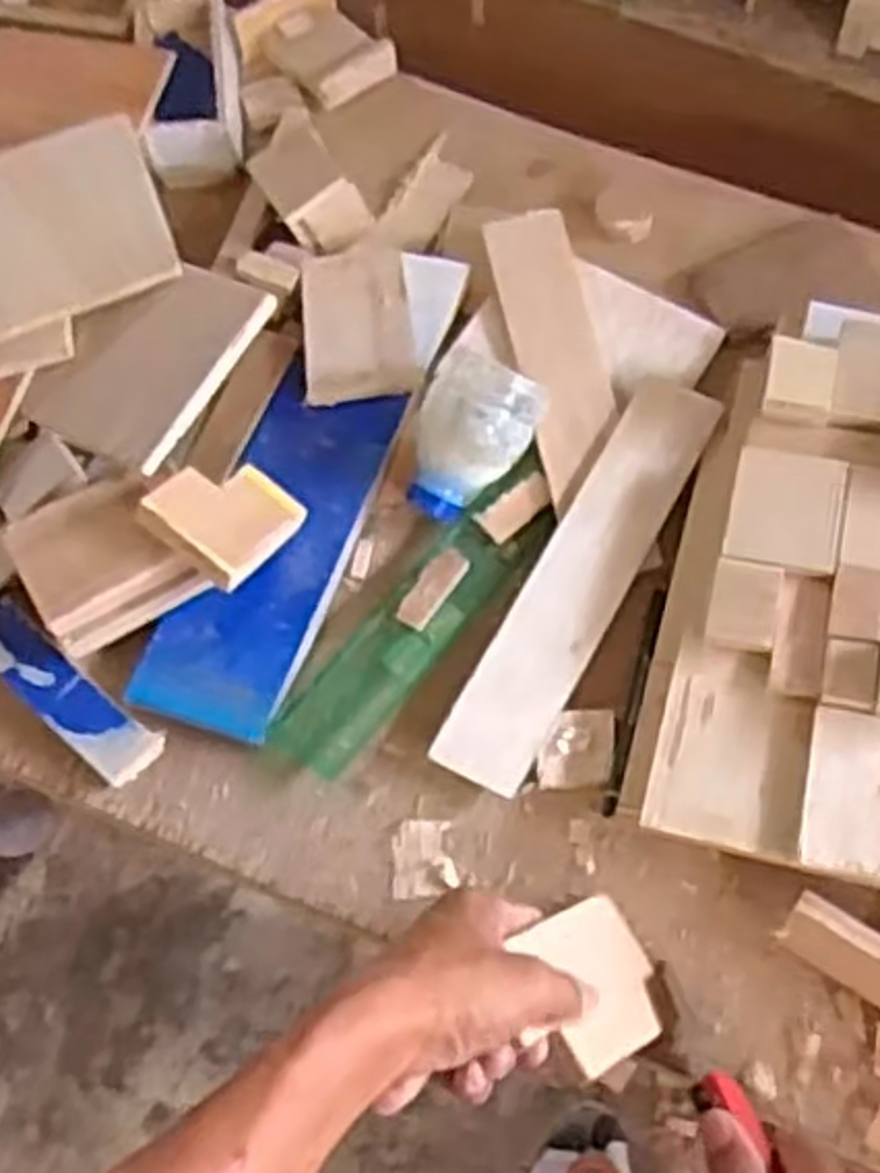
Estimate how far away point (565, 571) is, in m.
0.675
